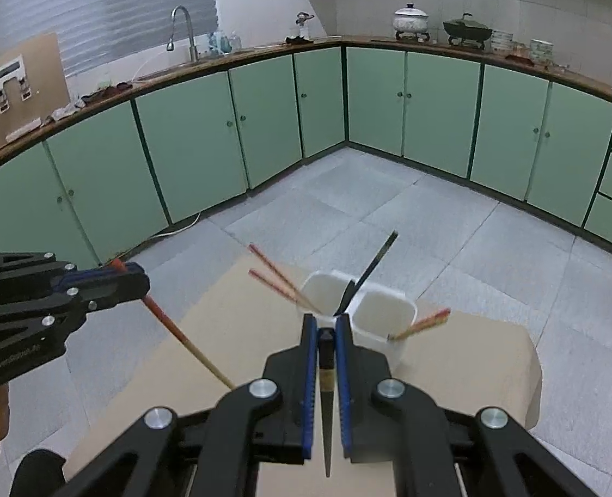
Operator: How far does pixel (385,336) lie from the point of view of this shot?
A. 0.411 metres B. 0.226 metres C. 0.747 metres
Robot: A.
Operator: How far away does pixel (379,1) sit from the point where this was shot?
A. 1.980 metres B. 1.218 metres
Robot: A.
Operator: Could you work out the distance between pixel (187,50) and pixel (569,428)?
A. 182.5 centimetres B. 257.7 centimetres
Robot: B.
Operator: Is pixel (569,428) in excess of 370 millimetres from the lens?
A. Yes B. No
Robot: A.
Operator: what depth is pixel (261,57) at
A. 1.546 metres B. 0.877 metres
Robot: A.
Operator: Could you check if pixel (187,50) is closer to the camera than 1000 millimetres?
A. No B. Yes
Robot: A.
